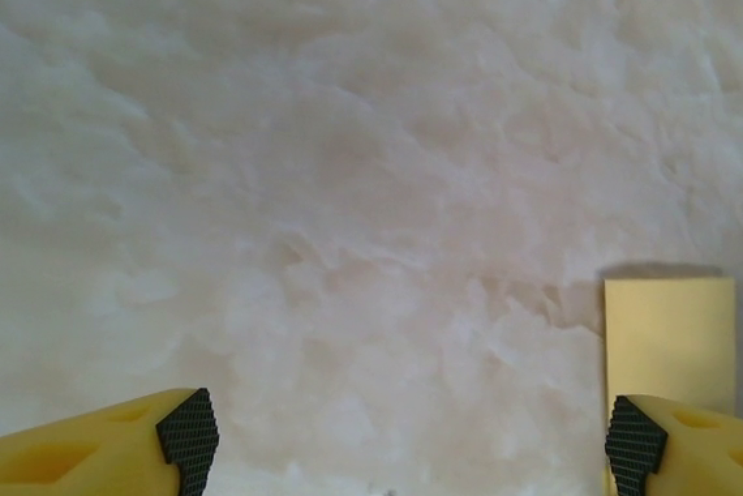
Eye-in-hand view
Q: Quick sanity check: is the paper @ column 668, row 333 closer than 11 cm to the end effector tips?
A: no
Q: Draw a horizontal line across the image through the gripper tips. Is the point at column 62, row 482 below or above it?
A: below
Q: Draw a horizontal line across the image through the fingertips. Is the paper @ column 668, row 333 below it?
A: no
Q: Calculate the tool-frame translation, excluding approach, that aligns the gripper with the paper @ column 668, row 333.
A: right: 13.7 cm; down: 9.8 cm
